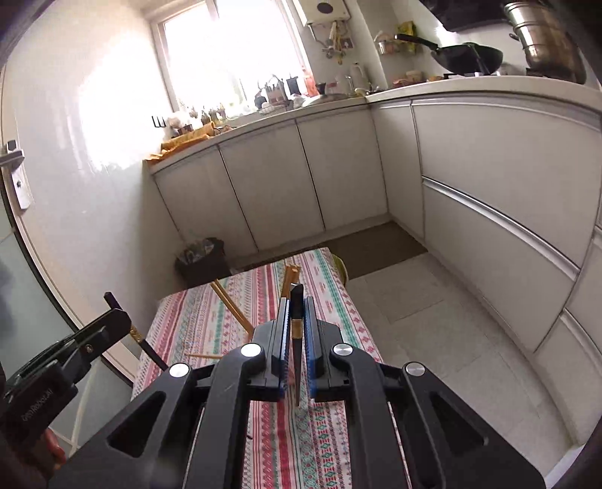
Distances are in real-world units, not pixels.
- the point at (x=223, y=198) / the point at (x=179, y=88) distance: 113.2 centimetres
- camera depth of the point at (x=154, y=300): 79.3 centimetres
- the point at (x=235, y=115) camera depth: 143.3 centimetres
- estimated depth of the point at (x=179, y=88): 130.6 centimetres
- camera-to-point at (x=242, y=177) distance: 109.7 centimetres
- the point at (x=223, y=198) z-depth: 113.0 centimetres
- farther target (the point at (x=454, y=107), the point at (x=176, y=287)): the point at (x=176, y=287)
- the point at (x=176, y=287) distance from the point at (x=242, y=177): 63.3 centimetres
